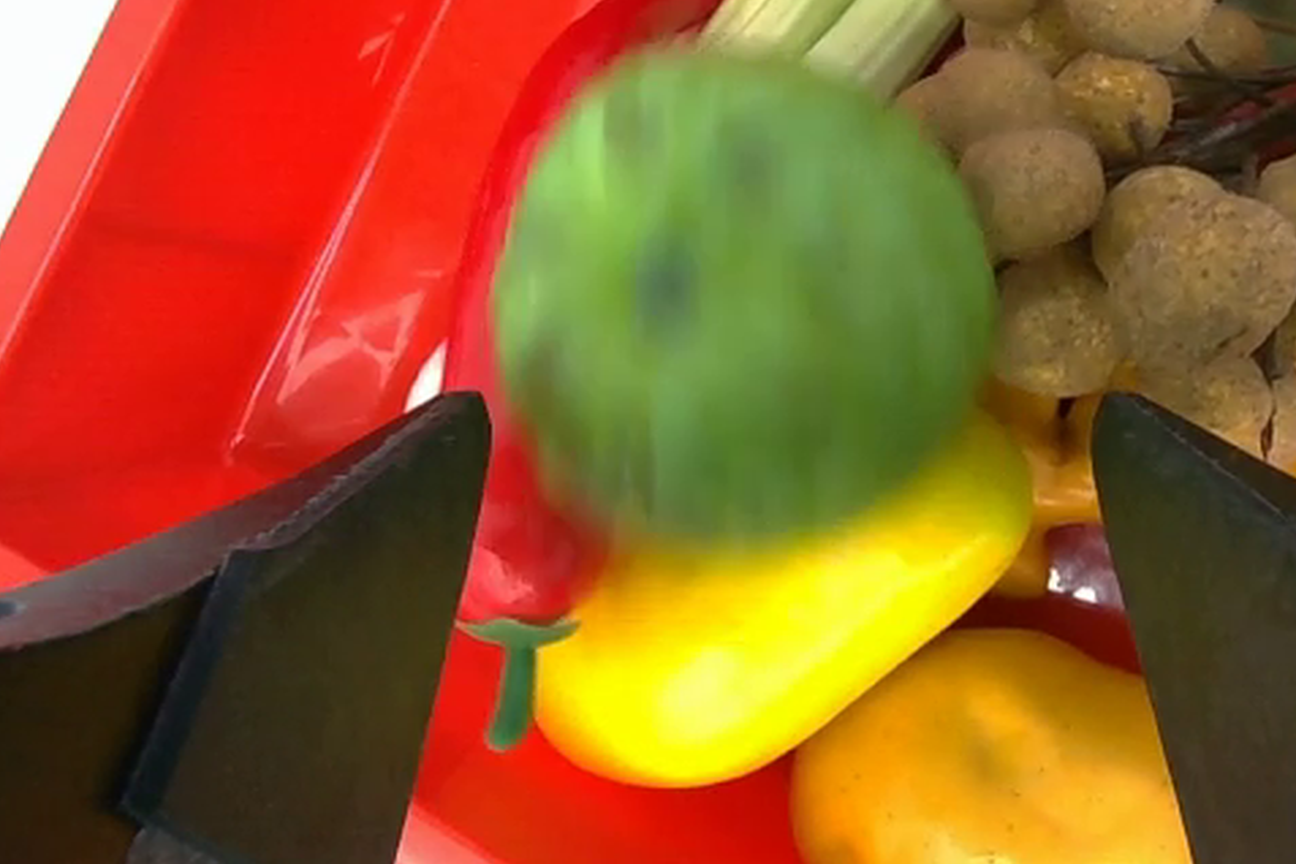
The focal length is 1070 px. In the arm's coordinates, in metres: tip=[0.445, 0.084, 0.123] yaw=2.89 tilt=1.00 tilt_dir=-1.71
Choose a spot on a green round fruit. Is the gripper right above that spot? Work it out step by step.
Green round fruit: at (743, 286)
Spot straight below the gripper: (790, 421)
Offset right in the image ≈ -0.006 m
Offset up in the image ≈ 0.019 m
Image right, in the arm's axes = (cos(yaw), sin(yaw)) = (cos(2.89), sin(2.89)) = (-0.969, 0.249)
Image up, in the arm's axes = (-sin(yaw), cos(yaw)) = (-0.249, -0.969)
Move = offset right × image right + offset up × image up = -0.006 × (-0.969, 0.249) + 0.019 × (-0.249, -0.969) = (0.001, -0.020) m
Target = tip + move = (0.445, 0.084) + (0.001, -0.020) = (0.446, 0.064) m
Length of the move = √(0.001² + (-0.020)²) = 0.02002 m
Lined up (within 0.02 m)? 0.02002 ≥ 0.02, so no
